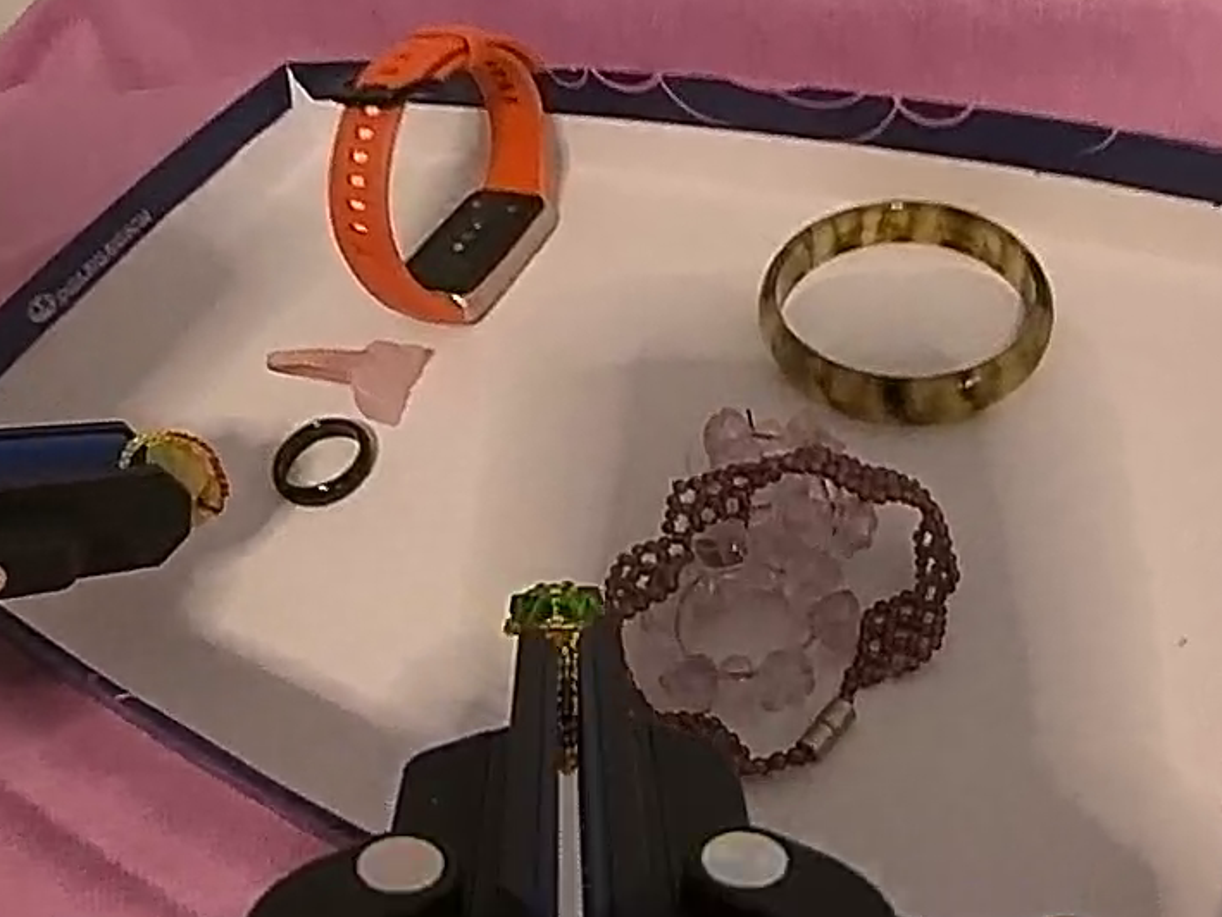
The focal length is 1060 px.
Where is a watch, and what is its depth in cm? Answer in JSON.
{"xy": [497, 228], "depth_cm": 25.4}
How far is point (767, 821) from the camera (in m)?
0.147
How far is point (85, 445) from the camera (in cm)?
17.9
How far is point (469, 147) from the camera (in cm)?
29.3
